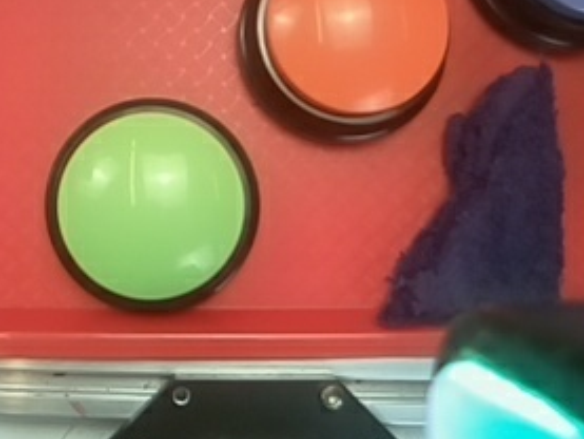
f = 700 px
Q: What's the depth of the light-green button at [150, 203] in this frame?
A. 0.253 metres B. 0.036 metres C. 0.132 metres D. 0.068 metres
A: A
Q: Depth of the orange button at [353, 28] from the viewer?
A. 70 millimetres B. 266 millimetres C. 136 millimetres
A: B
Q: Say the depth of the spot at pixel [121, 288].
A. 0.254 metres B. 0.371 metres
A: A
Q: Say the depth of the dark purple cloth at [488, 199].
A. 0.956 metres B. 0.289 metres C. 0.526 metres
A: B
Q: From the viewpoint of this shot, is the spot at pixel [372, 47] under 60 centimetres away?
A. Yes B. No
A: A
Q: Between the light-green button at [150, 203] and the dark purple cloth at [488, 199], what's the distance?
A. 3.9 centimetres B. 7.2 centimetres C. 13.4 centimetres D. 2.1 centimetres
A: C
